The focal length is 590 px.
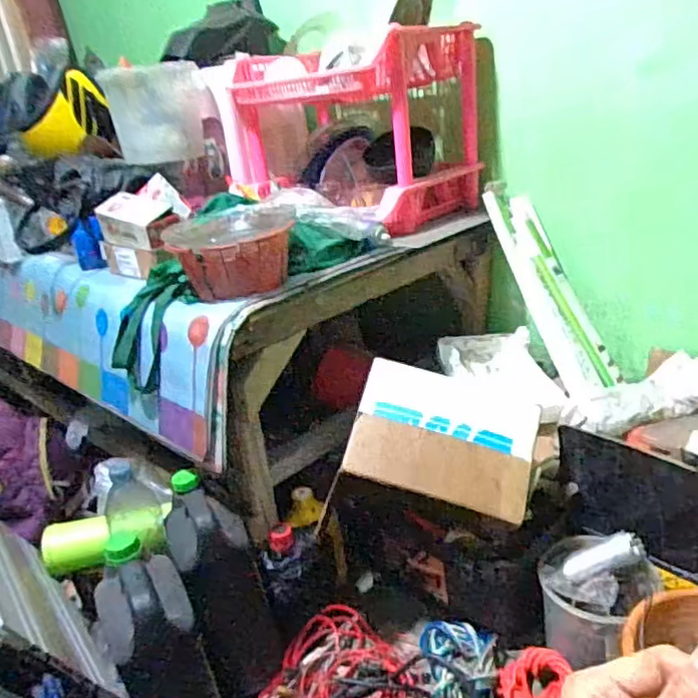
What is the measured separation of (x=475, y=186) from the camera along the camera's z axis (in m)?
1.223

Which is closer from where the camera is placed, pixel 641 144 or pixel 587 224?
pixel 641 144

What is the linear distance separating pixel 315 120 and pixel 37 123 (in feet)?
2.081

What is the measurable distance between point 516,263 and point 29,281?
104.5 centimetres

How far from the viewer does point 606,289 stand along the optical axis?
119.0 cm

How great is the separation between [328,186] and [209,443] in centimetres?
62.9

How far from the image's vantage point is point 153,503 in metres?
0.952

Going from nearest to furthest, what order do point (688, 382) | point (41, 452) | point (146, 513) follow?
point (146, 513) → point (688, 382) → point (41, 452)

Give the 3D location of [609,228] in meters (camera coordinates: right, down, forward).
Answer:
(0.506, -0.235, 1.154)

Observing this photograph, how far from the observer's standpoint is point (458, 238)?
3.991 ft

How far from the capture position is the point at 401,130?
106.0cm

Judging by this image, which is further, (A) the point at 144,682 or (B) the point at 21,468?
(B) the point at 21,468

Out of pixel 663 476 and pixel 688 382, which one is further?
pixel 688 382

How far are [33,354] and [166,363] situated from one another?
0.589 meters

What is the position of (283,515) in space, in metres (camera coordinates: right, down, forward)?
(-0.117, 0.299, 1.061)

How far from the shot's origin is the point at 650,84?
3.321ft

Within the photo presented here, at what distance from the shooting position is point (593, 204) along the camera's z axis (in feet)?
3.807

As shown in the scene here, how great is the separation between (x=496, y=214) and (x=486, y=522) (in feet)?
1.936

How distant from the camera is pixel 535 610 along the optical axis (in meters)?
0.941

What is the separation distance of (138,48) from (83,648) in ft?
5.810

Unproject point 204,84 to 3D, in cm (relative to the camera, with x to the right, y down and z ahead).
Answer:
(-30.6, -55.9, 125.5)

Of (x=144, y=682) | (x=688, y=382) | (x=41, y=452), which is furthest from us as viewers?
(x=41, y=452)

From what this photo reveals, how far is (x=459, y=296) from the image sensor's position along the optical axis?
1281mm
